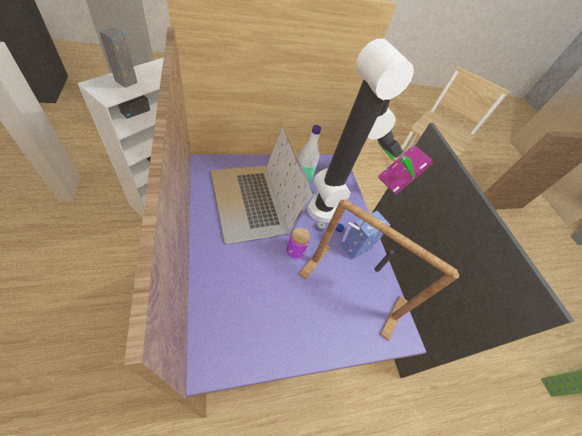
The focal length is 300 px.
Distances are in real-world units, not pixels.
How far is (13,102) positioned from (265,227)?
143.3cm

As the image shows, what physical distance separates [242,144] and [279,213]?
1.446 ft

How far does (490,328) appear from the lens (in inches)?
43.05

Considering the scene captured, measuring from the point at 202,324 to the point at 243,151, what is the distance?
828 mm

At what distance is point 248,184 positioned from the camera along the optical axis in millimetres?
1176

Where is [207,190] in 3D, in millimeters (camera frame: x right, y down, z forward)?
(-322, -105, 1140)

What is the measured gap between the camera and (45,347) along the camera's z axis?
147.2cm

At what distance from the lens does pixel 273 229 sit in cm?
107.2

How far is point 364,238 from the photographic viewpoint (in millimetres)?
959

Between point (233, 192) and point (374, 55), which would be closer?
point (374, 55)

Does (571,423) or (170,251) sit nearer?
(170,251)

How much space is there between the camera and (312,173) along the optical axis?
1.128 m

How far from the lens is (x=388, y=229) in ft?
2.406

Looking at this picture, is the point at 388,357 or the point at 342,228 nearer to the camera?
the point at 388,357

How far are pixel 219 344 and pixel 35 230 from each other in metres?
1.718

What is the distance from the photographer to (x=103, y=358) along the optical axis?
1.487 metres

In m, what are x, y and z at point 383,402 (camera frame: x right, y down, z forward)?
(0.498, 0.991, 1.585)
